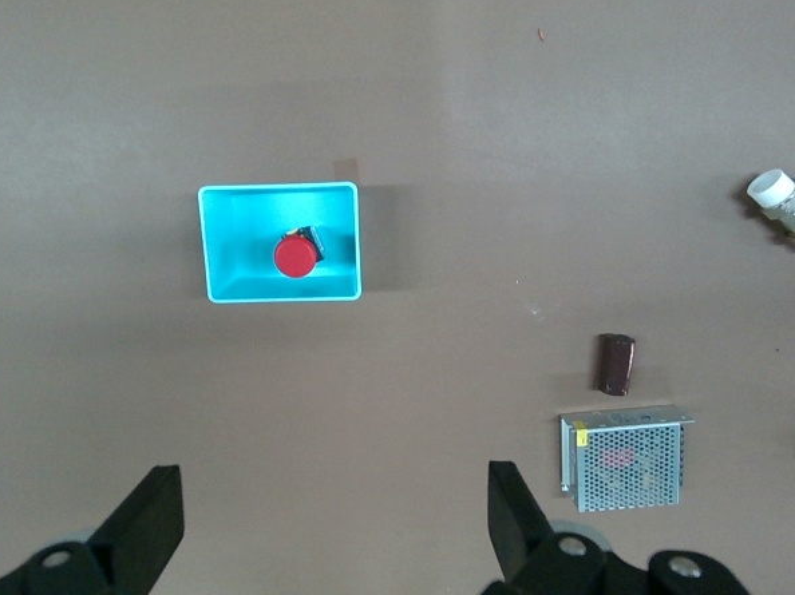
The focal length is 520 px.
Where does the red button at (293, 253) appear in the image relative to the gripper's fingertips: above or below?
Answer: Above.
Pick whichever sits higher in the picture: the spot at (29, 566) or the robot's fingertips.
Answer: The robot's fingertips.
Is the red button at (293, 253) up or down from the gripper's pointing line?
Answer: Up.
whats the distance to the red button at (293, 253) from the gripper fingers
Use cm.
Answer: About 32.0 cm.
